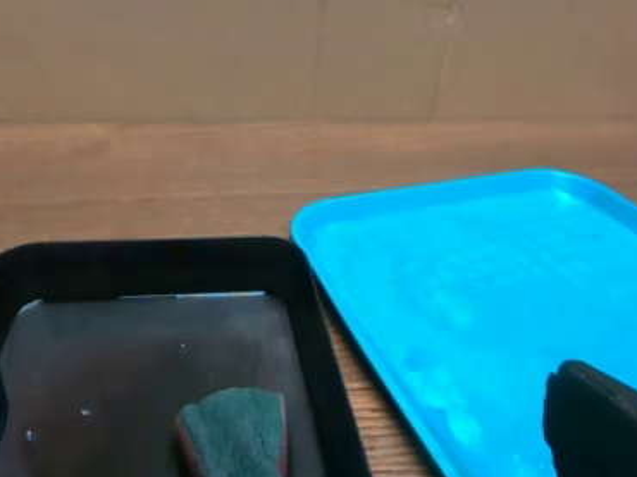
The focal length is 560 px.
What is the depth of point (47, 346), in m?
0.317
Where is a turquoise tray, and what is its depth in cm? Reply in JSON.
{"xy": [507, 272], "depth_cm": 40.5}
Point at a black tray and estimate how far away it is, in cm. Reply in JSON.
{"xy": [135, 355], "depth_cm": 31.6}
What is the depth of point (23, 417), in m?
0.278
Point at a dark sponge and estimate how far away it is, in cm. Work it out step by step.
Position in the image: (231, 426)
Edge pixels: (182, 443), (287, 440)
Apparent span = √((287 - 182)² + (443 - 440)²) = 105 px
Real span ≈ 4.7 cm
Distance = focal length × real span / apparent span = 560 × 4.7 / 105 = 25.1 cm
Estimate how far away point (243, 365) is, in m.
0.315
